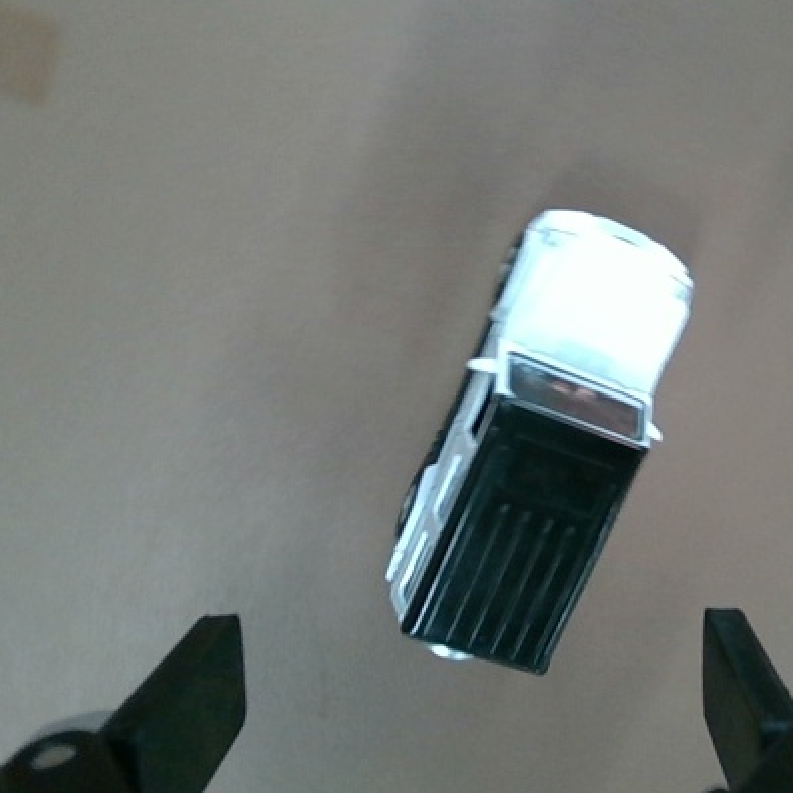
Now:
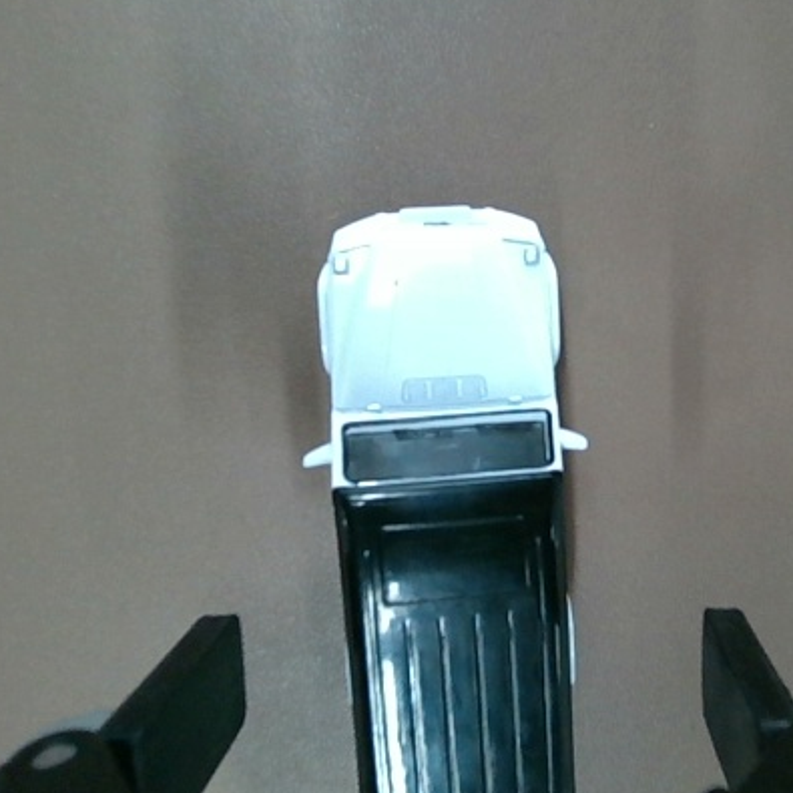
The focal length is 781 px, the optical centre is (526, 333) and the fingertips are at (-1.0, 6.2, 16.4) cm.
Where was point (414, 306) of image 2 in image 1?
[590, 291]
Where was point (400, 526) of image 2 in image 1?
[529, 438]
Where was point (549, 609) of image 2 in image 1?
[596, 534]
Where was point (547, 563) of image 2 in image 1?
[610, 504]
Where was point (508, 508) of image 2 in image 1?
[603, 457]
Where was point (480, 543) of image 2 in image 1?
[576, 472]
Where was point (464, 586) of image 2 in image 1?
[551, 497]
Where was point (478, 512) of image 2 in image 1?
[583, 451]
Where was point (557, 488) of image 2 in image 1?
[639, 458]
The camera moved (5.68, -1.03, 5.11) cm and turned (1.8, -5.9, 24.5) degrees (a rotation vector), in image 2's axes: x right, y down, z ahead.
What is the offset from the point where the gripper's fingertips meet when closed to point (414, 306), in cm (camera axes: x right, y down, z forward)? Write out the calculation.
In image 1: (590, 291)
Lens distortion: small
Without the rotation = (590, 291) rotated by (-1.8, 5.9, -24.5) degrees = (651, 274)
Shift in x = 651 - 414 = 237 px
Pixels from centre = 651 - 526 = 125 px
Depth = (focal length * move right - pixels from centre * move ahead) / shift = (781 * 5.68 - 125 * 5.11) / 237 = (4436.08 - 638.75) / 237 = 3797.33 / 237 = 16.0 cm
Right of the camera = (x - centre x) * depth / focal length = (414 - 526) * 16.0 / 781 = -2.3 cm
Down from the camera = (y - centre y) * depth / focal length = (306 - 333) * 16.0 / 781 = -0.6 cm
Offset = (right, down, depth) - fingertips = (-2.3, -0.6, 16.0) - (-1.0, 6.2, 16.4) = (-1.3, -6.8, -0.4) cm
Would the fingertips close on that exact spot? no
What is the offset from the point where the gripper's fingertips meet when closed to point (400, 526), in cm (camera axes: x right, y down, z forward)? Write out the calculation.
In image 1: (529, 438)
Lens distortion: small
Without the rotation = (529, 438) rotated by (-1.8, 5.9, -24.5) degrees = (657, 435)
Shift in x = 657 - 400 = 257 px
Pixels from centre = 657 - 526 = 131 px
Depth = (focal length * move right - pixels from centre * move ahead) / shift = (781 * 5.68 - 131 * 5.11) / 257 = (4436.08 - 669.41) / 257 = 3766.67 / 257 = 14.7 cm
Right of the camera = (x - centre x) * depth / focal length = (400 - 526) * 14.7 / 781 = -2.4 cm
Down from the camera = (y - centre y) * depth / focal length = (526 - 333) * 14.7 / 781 = 3.6 cm
Offset = (right, down, depth) - fingertips = (-2.4, 3.6, 14.7) - (-1.0, 6.2, 16.4) = (-1.4, -2.6, -1.7) cm
Would the fingertips close on that exact spot? no
